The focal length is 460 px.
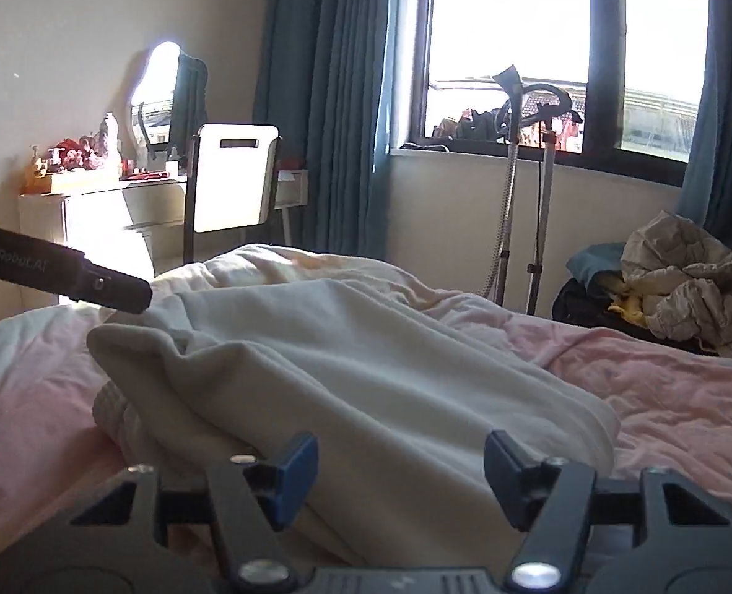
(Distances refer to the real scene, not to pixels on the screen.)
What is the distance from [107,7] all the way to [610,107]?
195.7 cm

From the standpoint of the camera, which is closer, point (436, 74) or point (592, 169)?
point (592, 169)

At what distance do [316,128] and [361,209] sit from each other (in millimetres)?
438

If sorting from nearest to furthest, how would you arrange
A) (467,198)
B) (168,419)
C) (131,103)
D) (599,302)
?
(168,419) → (599,302) → (131,103) → (467,198)

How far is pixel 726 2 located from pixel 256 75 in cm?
205.5

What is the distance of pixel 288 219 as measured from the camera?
1955mm

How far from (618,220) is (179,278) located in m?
1.519

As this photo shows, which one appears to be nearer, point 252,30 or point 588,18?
point 588,18

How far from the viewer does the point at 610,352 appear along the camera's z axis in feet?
1.629

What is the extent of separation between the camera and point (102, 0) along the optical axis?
1234 millimetres

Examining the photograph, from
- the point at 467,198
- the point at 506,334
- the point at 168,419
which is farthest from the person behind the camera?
the point at 467,198

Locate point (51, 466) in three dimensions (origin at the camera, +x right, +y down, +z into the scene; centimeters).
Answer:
(-22.0, 11.0, 24.8)

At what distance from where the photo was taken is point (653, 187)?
56.59 inches

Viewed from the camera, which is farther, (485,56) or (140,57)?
(485,56)

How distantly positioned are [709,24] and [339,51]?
1502 mm

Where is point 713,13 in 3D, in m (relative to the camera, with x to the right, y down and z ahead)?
(1.193, -1.052, 1.058)

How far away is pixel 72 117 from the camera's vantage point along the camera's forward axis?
1.307m

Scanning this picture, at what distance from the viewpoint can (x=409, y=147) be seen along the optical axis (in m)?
1.924

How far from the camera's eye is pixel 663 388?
424mm

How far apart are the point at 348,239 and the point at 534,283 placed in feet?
2.905

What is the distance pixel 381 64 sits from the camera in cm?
173.2

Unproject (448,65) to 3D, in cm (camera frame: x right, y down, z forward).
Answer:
(35.2, -105.7, 189.4)

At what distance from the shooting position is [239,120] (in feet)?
6.657
